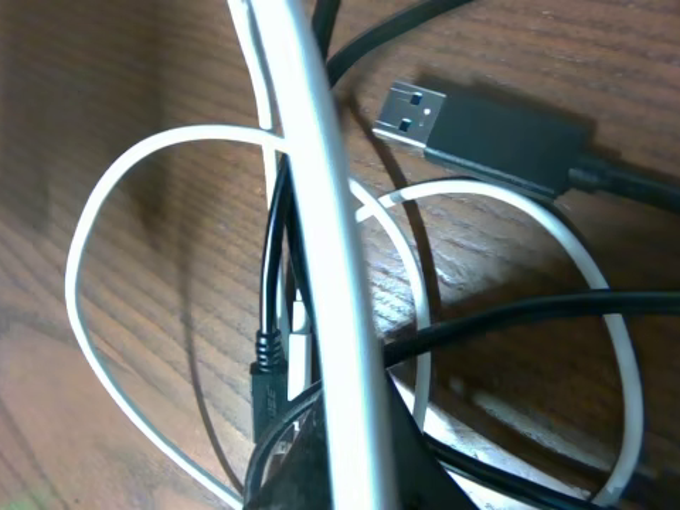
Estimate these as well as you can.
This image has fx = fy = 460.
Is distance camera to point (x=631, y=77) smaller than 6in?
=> yes
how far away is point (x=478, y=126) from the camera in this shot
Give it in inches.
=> Point (x=478, y=126) has a depth from the camera of 3.5in.
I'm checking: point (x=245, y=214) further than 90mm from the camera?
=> yes
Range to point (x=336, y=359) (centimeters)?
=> Looking through the camera, point (x=336, y=359) is about 6.1cm away.
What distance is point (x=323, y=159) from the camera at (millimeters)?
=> Relative to the camera, point (x=323, y=159) sits at a depth of 65mm.
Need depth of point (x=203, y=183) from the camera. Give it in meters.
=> The distance between the lens and point (x=203, y=183) is 0.135m.
